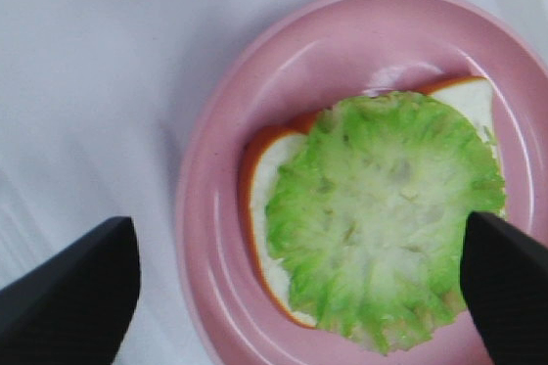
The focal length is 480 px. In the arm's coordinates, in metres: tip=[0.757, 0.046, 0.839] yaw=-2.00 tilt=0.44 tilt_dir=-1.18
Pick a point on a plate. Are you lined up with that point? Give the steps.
Plate: at (391, 37)
Where the gripper would land: (225, 180)
Offset right in the picture ~ 0.081 m
Offset up in the picture ~ 0.068 m
Picture right, in the arm's axes = (cos(yaw), sin(yaw)) = (cos(-2.00), sin(-2.00)) = (-0.416, -0.909)
Picture up, in the arm's axes = (-sin(yaw), cos(yaw)) = (0.909, -0.416)
Move = offset right * picture right + offset up * picture up = 0.081 * (-0.416, -0.909) + 0.068 * (0.909, -0.416) = (0.028, -0.102) m
New position = tip + move = (0.757, 0.046) + (0.028, -0.102) = (0.785, -0.056) m
Length of the move = sqrt(0.028**2 + (-0.102)**2) = 0.106 m
Lined up (within 0.02 m)? 0.106 >= 0.02, so no
